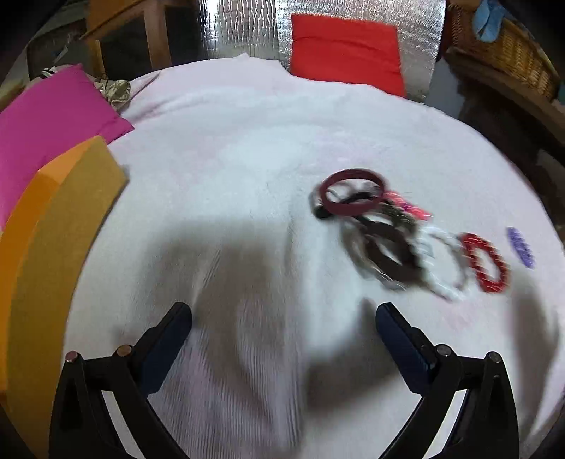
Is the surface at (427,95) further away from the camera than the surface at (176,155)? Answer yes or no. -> yes
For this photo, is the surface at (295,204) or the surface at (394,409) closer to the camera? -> surface at (394,409)
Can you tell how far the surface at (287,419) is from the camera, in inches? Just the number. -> 3.2
